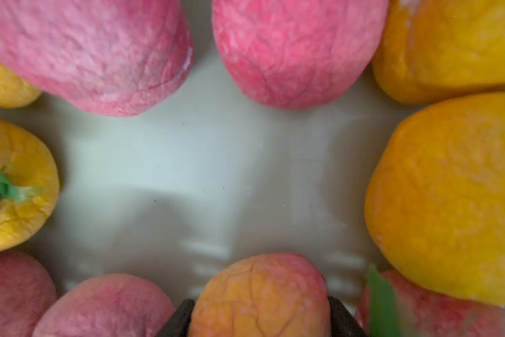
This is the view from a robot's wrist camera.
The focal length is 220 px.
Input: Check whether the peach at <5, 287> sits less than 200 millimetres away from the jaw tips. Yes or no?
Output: Yes.
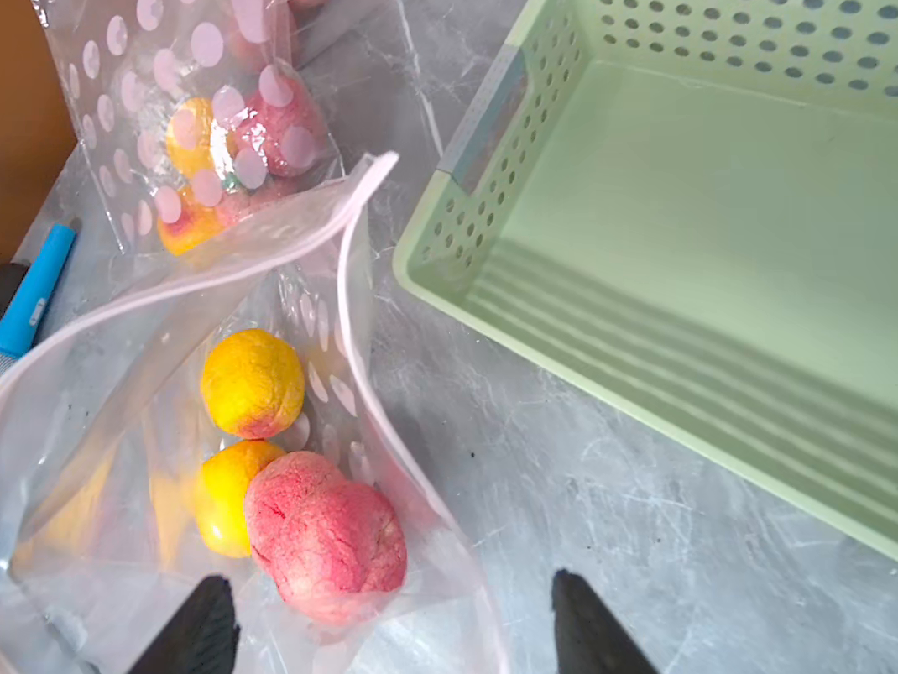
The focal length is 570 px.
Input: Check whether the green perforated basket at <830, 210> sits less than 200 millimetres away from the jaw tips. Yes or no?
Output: No.
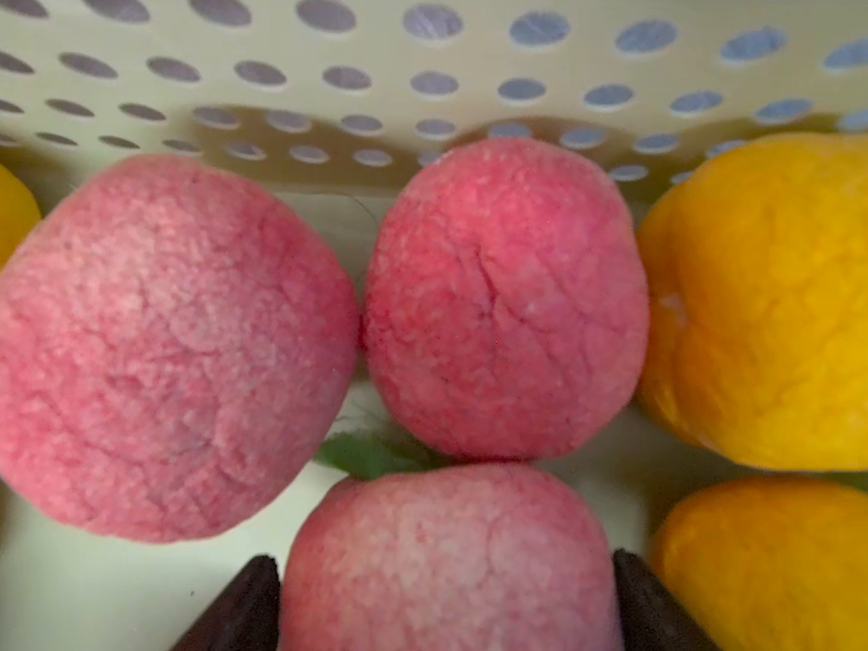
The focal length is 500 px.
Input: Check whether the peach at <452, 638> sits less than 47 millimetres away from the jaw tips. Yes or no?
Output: Yes.
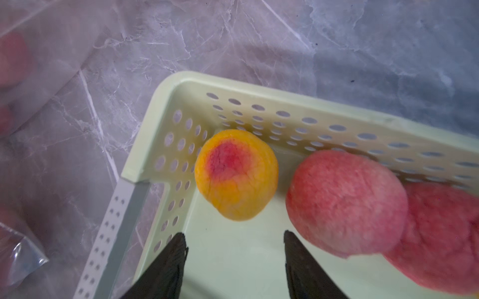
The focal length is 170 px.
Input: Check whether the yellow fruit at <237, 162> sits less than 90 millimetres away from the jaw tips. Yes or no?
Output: Yes.
